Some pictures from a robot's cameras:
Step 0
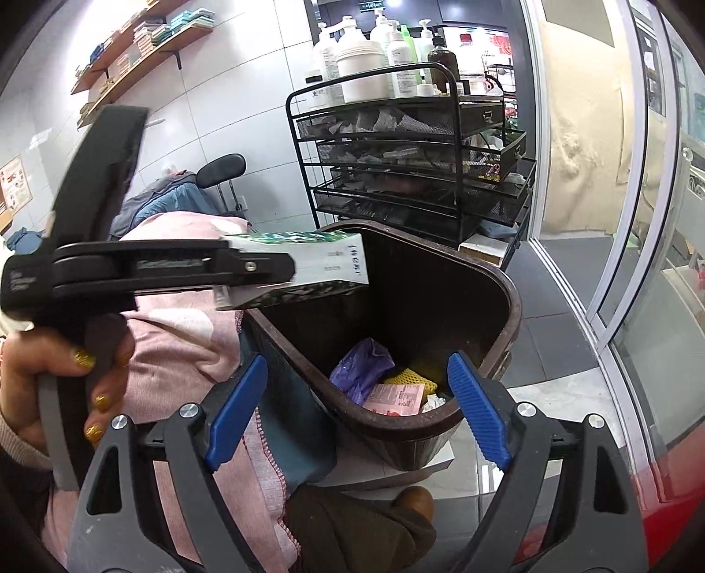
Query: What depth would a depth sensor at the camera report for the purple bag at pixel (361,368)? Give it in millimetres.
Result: 491
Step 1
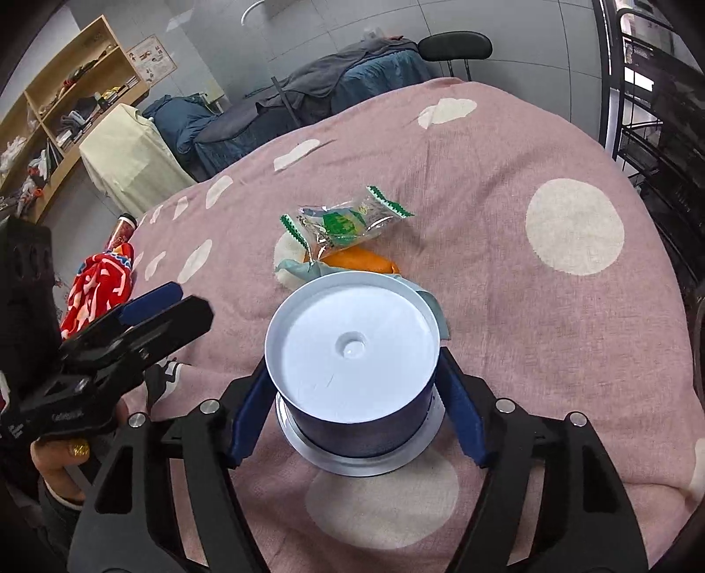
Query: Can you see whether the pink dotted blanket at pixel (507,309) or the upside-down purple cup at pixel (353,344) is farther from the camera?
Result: pink dotted blanket
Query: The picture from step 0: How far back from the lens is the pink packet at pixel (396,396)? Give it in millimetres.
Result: 451
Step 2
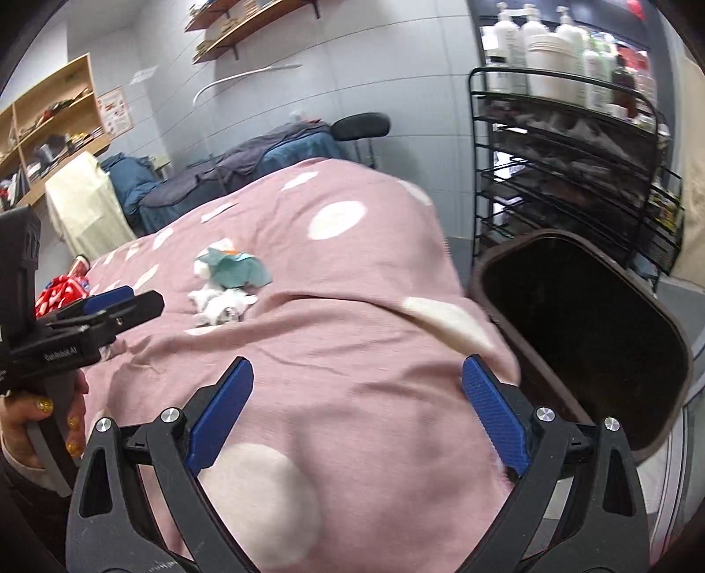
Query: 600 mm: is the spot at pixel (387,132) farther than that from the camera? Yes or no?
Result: yes
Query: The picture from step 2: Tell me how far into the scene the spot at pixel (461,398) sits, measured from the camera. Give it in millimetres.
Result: 160
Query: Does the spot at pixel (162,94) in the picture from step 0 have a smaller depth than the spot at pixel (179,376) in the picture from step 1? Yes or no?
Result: no
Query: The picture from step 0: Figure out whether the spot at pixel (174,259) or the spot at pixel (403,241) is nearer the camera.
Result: spot at pixel (174,259)
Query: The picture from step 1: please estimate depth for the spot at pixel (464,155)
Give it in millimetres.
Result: 177
